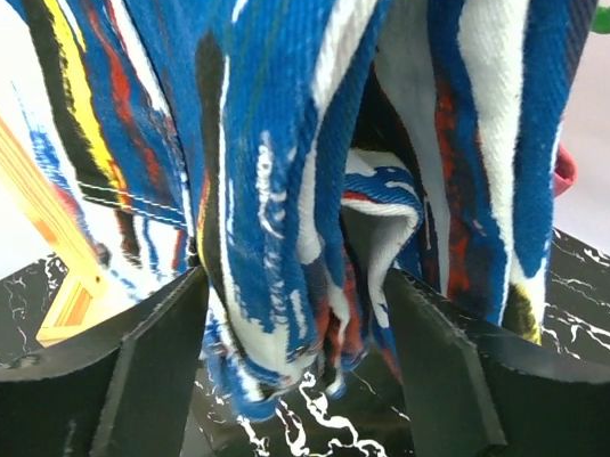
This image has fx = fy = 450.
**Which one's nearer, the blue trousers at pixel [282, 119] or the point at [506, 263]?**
The blue trousers at pixel [282, 119].

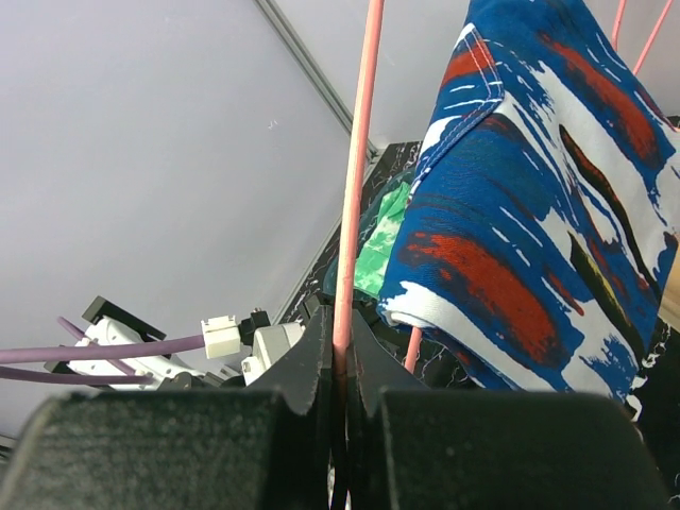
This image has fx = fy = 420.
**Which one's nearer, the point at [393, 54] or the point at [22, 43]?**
The point at [22, 43].

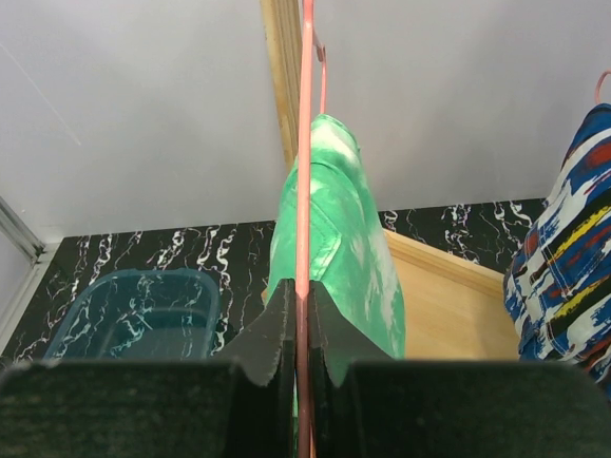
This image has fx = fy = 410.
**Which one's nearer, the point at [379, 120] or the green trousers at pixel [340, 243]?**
The green trousers at pixel [340, 243].

